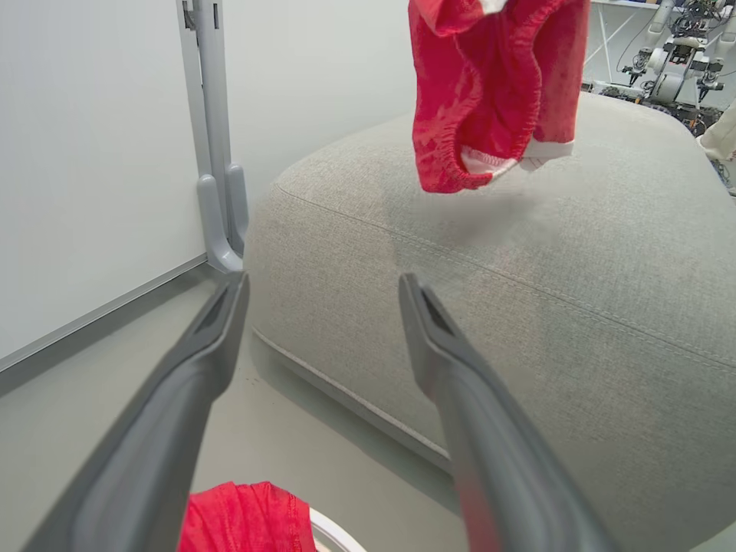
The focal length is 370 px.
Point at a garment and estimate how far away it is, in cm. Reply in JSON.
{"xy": [498, 48], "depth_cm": 26.3}
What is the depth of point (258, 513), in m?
0.322
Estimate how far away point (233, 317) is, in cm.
9.4
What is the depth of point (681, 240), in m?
0.335
